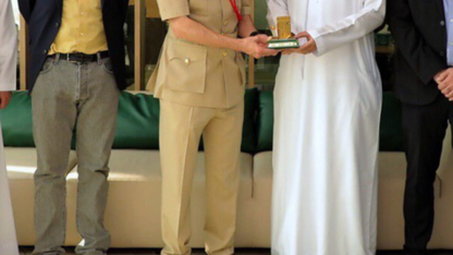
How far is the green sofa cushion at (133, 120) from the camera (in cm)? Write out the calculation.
Endpoints: (136, 92), (136, 149)
Real size: about 35.6 cm
Size in pixels = 149 - 92 = 57 px
Focal length: about 790 px
Distance = focal length * real size / size in pixels = 790 * 35.6 / 57 = 493.4 cm
